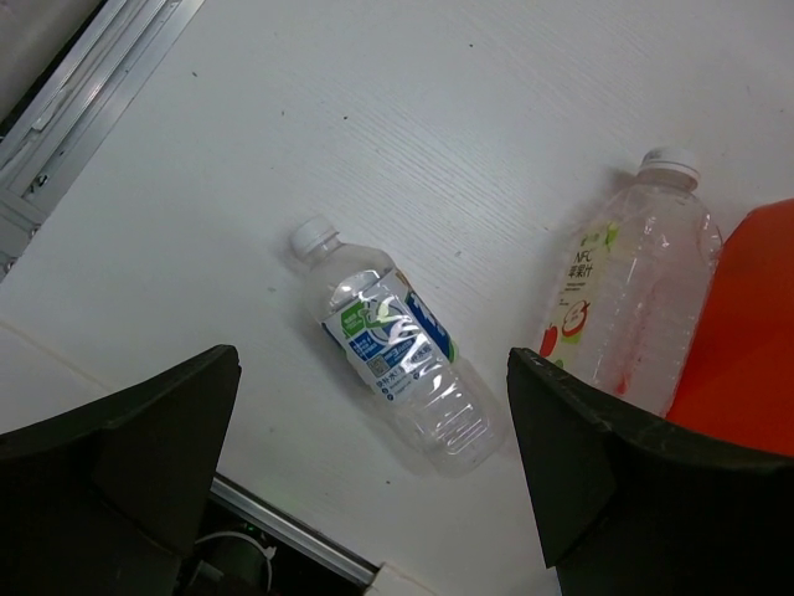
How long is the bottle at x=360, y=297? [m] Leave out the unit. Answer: 0.19
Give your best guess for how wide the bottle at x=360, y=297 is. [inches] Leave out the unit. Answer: 2
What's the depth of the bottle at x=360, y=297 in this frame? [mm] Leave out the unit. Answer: 302
